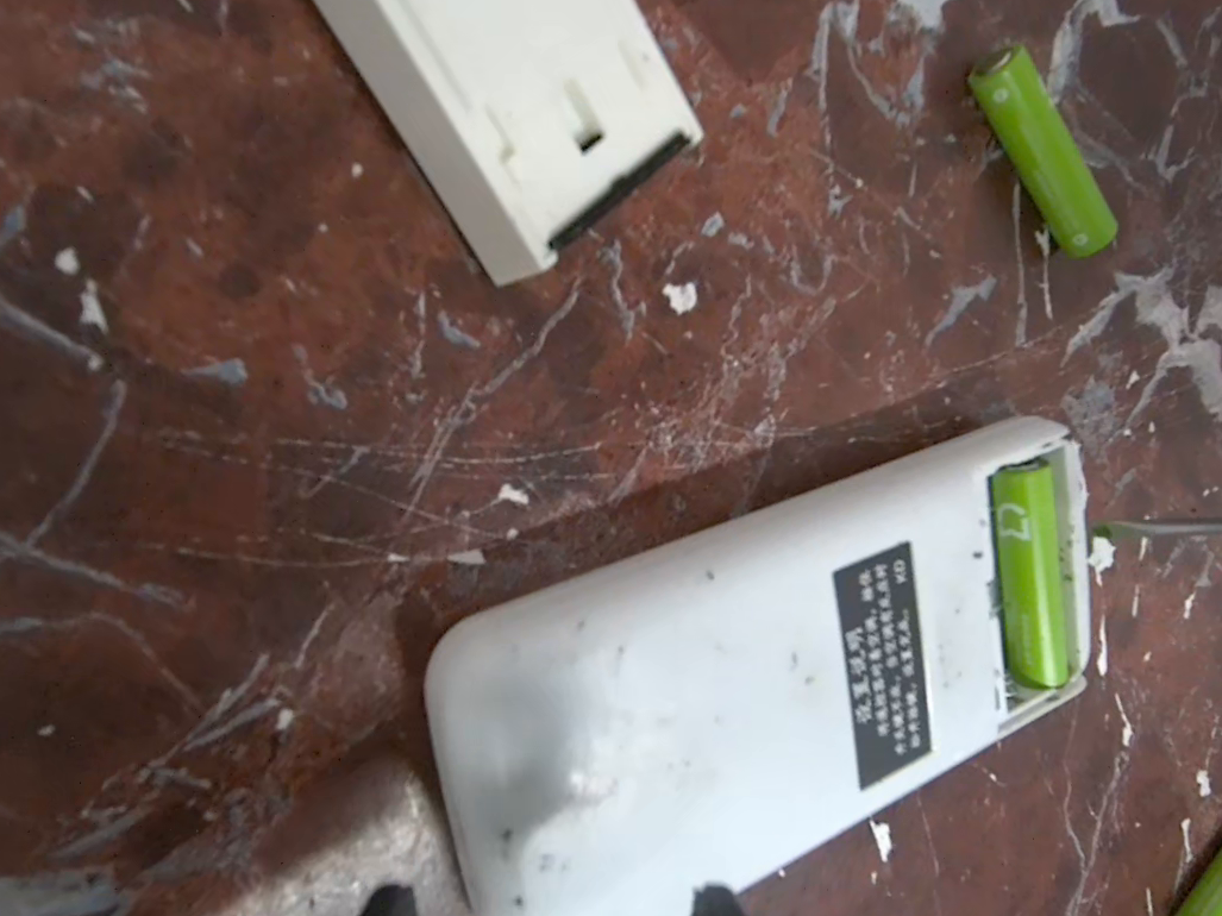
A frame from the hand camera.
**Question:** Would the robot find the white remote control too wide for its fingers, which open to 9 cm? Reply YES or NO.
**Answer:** NO

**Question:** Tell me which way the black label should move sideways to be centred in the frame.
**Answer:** left

